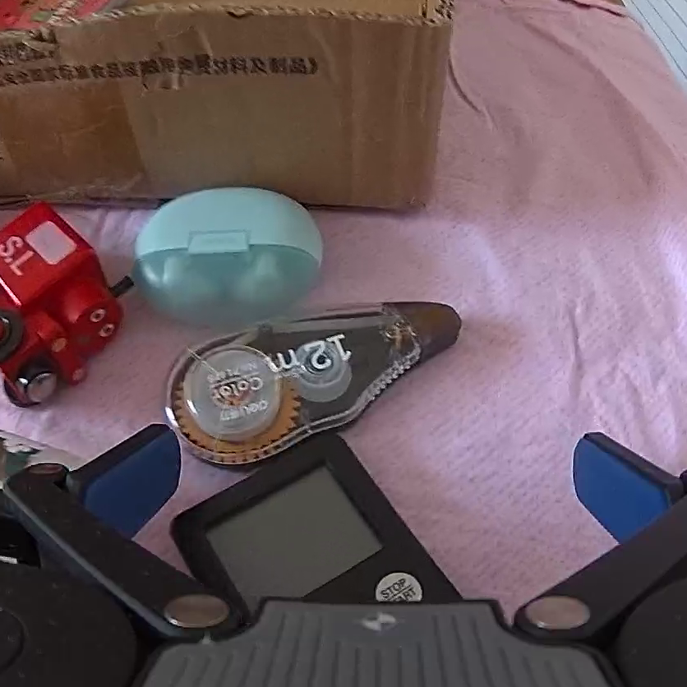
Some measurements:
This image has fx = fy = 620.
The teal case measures 5.7cm across.
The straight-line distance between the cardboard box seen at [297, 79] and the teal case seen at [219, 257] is 5.6cm.
